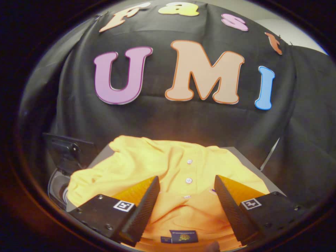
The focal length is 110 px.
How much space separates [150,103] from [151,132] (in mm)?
151

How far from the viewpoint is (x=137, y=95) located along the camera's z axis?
0.466m

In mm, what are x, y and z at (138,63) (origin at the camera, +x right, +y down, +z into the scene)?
(-137, -301, 405)

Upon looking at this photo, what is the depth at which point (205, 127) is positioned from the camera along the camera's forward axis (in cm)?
51.2

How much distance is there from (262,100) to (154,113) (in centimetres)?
56.0

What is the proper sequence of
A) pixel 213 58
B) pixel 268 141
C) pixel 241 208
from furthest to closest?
pixel 268 141
pixel 213 58
pixel 241 208

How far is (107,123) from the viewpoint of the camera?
1.696 feet

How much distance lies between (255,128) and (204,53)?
0.528m

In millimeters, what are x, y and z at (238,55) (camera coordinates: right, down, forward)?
(297, -387, 354)

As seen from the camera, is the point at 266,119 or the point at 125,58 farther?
the point at 266,119

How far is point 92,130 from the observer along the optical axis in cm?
52.5

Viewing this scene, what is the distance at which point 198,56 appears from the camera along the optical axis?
0.376m

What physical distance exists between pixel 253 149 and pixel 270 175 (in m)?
0.459

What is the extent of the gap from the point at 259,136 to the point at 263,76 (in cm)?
41.4

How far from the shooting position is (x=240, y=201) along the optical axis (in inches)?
2.43

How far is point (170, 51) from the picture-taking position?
0.381 m

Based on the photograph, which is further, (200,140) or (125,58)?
(200,140)

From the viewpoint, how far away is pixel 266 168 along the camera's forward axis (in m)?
0.652

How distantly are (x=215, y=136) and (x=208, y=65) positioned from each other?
38.8cm

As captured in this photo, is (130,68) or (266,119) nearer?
(130,68)

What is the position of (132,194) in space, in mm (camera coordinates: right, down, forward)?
(-39, 76, 91)

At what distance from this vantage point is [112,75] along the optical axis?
17.08 inches

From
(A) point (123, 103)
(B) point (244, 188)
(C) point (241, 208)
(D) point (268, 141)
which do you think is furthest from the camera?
(D) point (268, 141)
